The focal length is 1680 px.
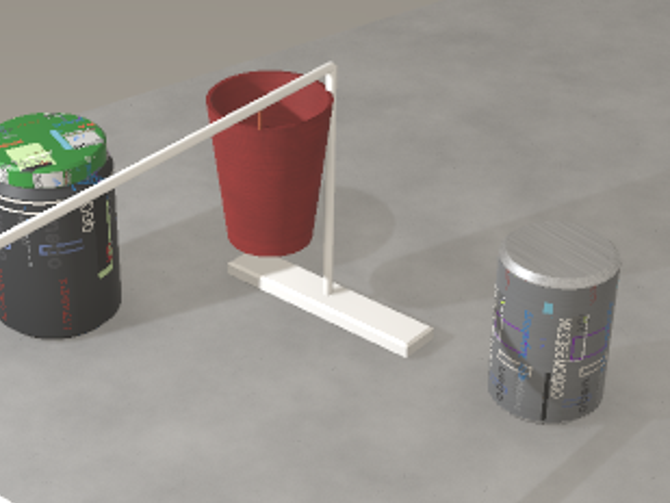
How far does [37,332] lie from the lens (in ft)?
3.685

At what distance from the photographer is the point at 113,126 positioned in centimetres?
139.4

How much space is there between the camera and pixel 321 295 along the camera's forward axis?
1.163 metres

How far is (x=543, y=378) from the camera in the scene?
1.041 meters

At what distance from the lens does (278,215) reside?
3.541ft

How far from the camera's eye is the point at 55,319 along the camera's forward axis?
3.666ft

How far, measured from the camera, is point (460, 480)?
101.6cm

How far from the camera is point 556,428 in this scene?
1061 millimetres

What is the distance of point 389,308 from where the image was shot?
3.774ft
